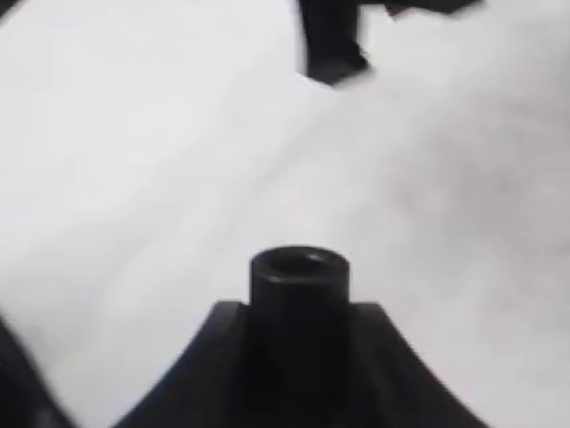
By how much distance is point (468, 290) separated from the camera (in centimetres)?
36.9

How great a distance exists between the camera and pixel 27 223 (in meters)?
0.55

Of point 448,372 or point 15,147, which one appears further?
point 15,147

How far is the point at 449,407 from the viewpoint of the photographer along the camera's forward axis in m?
0.08

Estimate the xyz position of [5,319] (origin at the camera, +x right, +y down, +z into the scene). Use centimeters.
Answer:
(-21.1, 7.9, 51.1)

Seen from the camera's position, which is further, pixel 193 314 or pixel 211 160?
pixel 211 160

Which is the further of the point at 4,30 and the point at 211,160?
the point at 4,30

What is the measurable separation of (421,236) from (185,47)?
28.2 centimetres

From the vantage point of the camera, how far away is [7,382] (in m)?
0.48

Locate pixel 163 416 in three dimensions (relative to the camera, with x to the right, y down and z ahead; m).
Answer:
(-0.015, 0.024, 0.081)

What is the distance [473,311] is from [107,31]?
1.421 feet

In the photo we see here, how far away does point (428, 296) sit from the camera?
0.38m

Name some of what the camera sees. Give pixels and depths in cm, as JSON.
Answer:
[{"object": "black sleeve", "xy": [297, 279], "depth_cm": 10.6}]

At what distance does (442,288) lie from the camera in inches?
14.78

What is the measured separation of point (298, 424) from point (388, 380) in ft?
0.09

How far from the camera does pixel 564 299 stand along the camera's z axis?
34.6 centimetres

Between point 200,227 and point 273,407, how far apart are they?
363 millimetres

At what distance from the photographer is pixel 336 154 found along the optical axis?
0.45 meters
